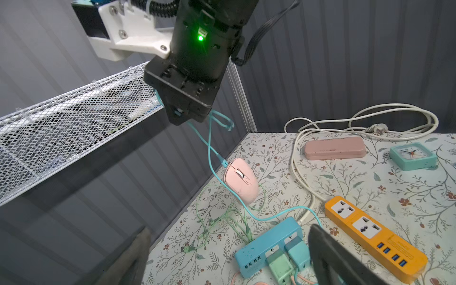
Prompt: Which way to the pink wireless mouse at pixel (239,178) from the tool tip, left or right? Format: JSON
Response: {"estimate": "right"}

Prompt: Project the fingertip-to-pink wireless mouse at pixel (239,178) vector onto the approach axis: how long is it? [centimeters] Format: JSON
Response: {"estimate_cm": 17.9}

